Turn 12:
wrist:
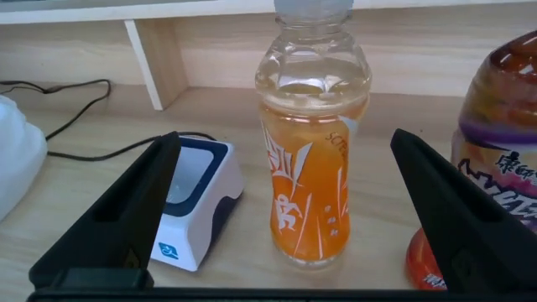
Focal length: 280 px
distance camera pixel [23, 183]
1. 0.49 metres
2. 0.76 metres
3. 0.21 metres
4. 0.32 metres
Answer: 4
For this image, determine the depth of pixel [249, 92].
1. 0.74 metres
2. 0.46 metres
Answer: 2
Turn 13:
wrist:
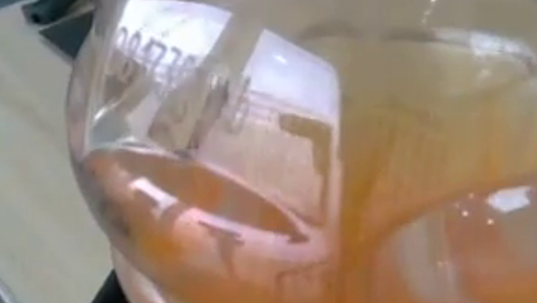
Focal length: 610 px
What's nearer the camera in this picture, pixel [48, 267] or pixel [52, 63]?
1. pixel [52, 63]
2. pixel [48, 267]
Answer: 2
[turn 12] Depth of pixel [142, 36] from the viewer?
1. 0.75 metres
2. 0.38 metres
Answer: 2
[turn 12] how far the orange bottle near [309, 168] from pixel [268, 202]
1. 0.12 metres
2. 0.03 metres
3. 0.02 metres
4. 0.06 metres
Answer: 1
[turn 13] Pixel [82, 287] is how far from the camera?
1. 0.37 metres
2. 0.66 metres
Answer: 1
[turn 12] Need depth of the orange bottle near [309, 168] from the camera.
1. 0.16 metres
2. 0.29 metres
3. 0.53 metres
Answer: 1
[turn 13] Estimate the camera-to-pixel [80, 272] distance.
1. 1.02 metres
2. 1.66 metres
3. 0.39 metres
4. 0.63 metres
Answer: 3
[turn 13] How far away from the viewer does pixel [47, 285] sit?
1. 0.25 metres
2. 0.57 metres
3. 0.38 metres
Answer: 3
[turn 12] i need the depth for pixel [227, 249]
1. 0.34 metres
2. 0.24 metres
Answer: 2
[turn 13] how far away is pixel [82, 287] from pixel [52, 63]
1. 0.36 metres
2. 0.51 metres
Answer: 1
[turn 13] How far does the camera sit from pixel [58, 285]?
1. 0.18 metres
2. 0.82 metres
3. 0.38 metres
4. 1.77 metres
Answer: 3
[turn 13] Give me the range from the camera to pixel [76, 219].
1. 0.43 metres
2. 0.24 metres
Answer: 1
